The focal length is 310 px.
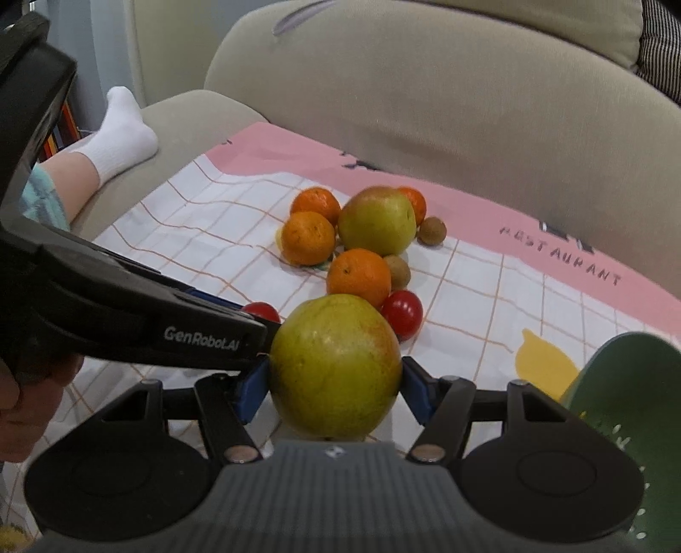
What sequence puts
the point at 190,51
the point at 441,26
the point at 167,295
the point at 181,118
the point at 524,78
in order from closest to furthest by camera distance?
the point at 167,295
the point at 524,78
the point at 441,26
the point at 181,118
the point at 190,51

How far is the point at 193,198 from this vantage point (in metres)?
0.382

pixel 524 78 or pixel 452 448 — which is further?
pixel 524 78

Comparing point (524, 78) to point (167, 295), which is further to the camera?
point (524, 78)

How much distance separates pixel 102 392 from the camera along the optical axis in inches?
6.99

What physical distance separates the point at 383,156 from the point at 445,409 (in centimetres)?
41.8

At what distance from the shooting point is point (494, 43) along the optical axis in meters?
0.297

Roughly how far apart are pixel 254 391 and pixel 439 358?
5.57 inches

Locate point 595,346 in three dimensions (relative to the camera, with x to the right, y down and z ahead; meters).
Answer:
(0.229, 0.055, 0.210)

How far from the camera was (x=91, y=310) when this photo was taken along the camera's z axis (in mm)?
62

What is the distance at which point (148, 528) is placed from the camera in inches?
1.23

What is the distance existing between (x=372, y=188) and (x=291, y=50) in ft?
1.233

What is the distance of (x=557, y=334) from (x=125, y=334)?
286mm

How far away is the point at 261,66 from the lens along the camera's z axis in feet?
1.538

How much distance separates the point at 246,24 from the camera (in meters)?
0.461

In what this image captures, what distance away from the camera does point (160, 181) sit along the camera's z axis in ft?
1.211

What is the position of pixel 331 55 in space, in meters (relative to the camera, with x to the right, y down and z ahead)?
(-0.009, -0.359, 0.405)

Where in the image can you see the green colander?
(625,383)
